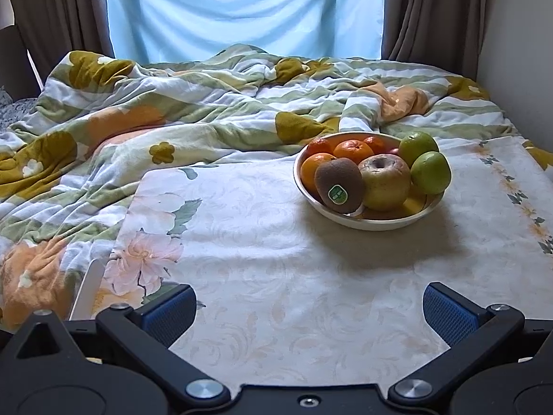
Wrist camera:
viewer distance to the rumpled flowered quilt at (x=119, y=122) (centimeters) = 87
the yellow apple width across (centimeters) = 6
the table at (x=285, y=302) to the yellow apple at (x=384, y=181) straight line (centimeters) = 17
straight-line distance the green sticker at (x=337, y=196) to the white bowl at (x=347, y=219) (centimeters) = 3
the yellow apple observed depth (centimeters) = 39
